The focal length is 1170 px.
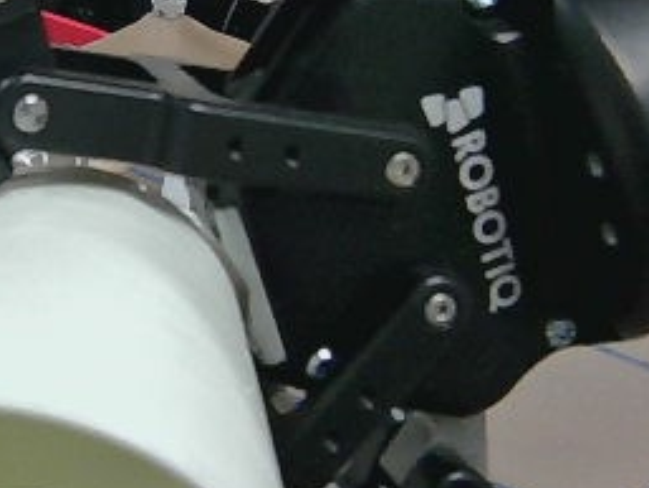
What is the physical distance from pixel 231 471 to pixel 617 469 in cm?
72.2

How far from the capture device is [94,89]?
167 mm

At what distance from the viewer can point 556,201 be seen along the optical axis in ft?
0.65

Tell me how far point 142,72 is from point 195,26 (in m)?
1.27

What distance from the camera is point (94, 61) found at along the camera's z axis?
18.8cm

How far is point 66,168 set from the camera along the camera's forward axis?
0.19 m

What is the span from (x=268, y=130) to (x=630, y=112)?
5.2 centimetres

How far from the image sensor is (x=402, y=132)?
7.31 inches

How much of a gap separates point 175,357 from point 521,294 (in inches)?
3.33

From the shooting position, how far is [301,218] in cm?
19.0

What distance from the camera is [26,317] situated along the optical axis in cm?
13.3

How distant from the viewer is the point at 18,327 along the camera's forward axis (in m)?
0.13

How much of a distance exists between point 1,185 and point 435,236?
0.234 feet

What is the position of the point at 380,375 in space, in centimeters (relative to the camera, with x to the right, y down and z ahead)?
(0.9, 2.1, 19.7)

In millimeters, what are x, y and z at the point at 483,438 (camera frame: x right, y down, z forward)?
(29, 36, 228)

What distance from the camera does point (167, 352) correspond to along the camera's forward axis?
0.459 ft

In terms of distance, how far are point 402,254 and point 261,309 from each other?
2.5 centimetres

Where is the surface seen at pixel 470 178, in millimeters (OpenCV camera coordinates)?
(23, -11, 196)
